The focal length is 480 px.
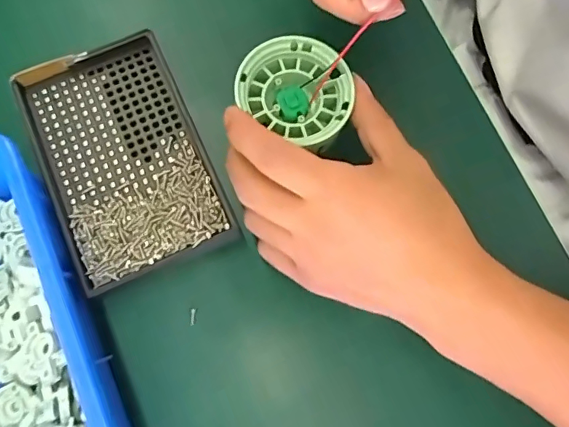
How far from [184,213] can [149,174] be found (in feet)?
0.114

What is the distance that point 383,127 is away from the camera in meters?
0.255

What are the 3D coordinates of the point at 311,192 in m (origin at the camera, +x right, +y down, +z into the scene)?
(0.012, -0.010, 0.228)

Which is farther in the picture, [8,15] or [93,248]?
[8,15]

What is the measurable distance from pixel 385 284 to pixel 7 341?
0.647 ft

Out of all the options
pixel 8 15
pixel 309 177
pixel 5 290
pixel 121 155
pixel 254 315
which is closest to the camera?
pixel 309 177

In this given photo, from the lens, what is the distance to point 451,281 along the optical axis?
22.7 cm

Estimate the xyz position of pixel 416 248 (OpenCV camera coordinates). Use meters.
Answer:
(0.060, 0.015, 0.228)

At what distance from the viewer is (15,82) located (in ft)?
0.897

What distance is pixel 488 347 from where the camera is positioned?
23.9cm

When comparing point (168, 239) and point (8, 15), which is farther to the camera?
point (8, 15)

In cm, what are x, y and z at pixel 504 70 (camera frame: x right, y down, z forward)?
(16.0, -10.6, 35.7)

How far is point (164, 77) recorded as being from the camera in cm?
28.8

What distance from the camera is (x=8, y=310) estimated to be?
0.253 metres

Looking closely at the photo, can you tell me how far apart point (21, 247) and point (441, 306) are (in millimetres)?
220

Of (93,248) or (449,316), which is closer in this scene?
(449,316)

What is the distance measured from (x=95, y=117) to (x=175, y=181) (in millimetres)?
67

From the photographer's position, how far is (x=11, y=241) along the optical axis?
0.263m

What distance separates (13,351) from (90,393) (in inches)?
2.02

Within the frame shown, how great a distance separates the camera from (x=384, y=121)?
257 millimetres

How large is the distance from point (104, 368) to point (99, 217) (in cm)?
8.0

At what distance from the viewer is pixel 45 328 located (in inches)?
9.31

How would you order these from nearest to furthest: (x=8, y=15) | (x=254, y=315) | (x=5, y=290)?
(x=5, y=290) → (x=8, y=15) → (x=254, y=315)
